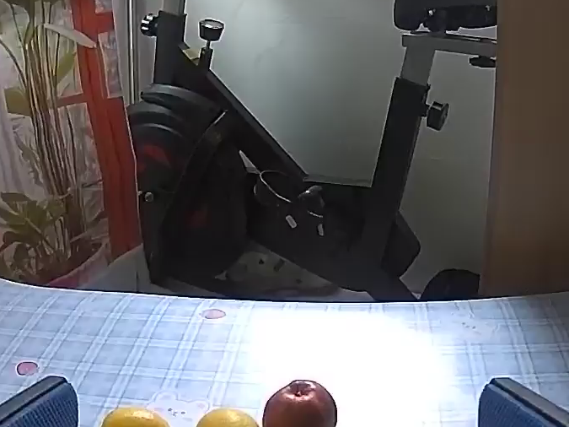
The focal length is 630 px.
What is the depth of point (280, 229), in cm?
118.3
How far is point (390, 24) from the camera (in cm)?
131.1
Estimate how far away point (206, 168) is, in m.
1.343
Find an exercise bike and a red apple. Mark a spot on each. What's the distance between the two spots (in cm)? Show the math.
Exercise bike: pixel (220, 186), depth ≈ 136.0 cm
Red apple: pixel (300, 411), depth ≈ 46.4 cm
Gap in the image plane ≈ 25.1 cm
Depth gap = 136.0 - 46.4 = 89.6 cm
Straight-line distance = sqrt(gap in the image plane^2 + depth gap^2) = sqrt(25.1^2 + 89.6^2) = 93.0 cm
